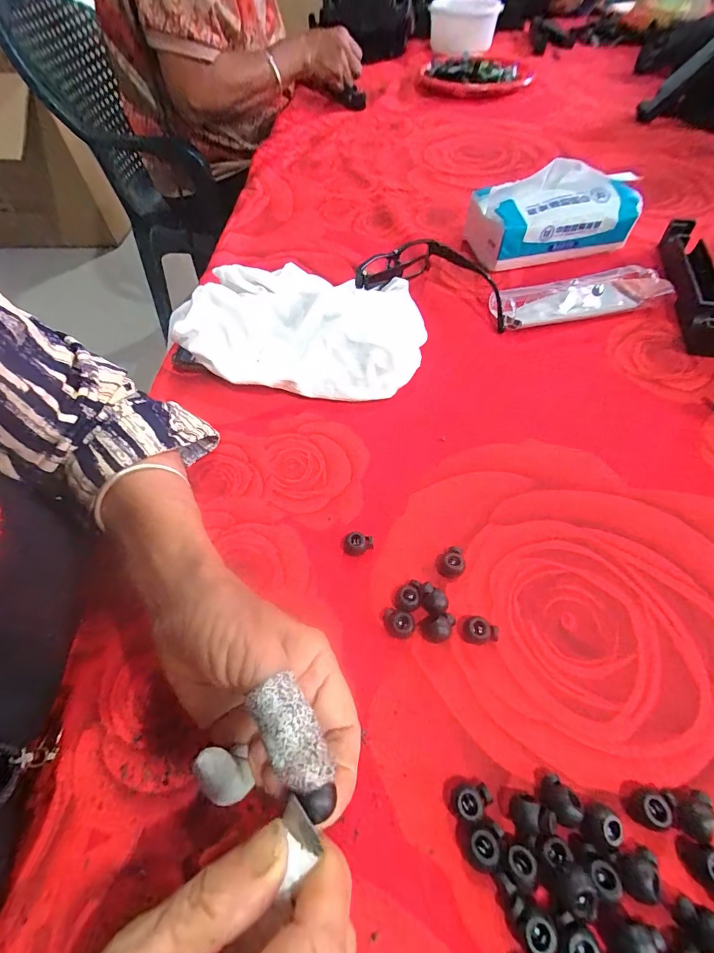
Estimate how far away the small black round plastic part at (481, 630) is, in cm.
22.9
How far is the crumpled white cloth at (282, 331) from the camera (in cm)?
37.8
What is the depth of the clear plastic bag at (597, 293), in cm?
39.1
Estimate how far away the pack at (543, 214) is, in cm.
43.7
